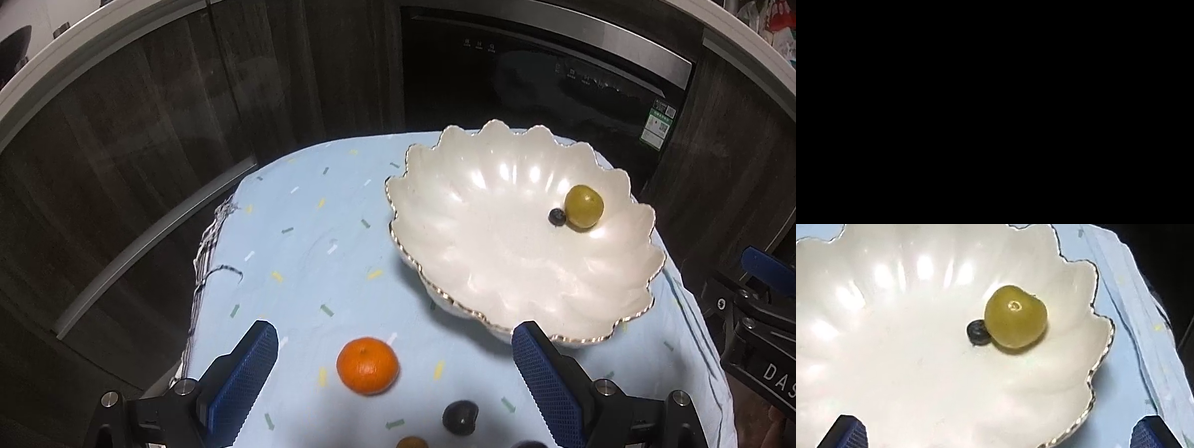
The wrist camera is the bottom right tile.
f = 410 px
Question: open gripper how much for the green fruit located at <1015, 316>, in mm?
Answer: around 48 millimetres

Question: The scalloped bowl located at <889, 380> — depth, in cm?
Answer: around 30.7 centimetres

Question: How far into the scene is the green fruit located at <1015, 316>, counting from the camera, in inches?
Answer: around 11.7 inches

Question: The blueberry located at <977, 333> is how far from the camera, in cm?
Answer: around 32.2 centimetres

